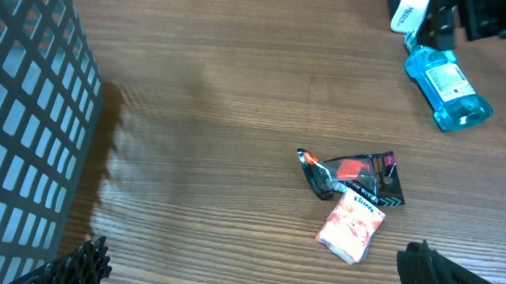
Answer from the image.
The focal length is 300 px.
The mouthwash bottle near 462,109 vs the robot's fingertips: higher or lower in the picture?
higher
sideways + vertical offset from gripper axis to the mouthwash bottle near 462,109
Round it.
29 cm right, 5 cm down
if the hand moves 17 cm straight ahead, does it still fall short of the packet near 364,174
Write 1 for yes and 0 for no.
1
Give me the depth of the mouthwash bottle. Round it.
41 cm
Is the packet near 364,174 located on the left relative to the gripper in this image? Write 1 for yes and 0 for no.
0
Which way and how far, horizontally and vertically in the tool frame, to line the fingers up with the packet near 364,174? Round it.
14 cm right, 12 cm down
